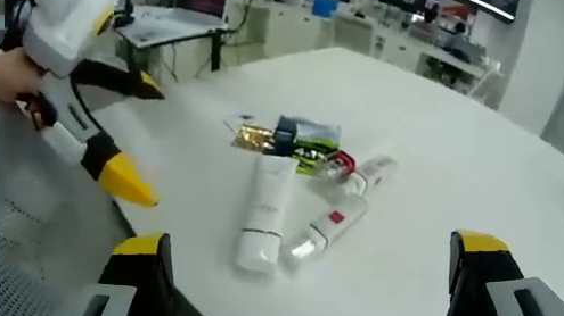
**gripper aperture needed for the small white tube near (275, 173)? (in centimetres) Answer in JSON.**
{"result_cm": 4.0}

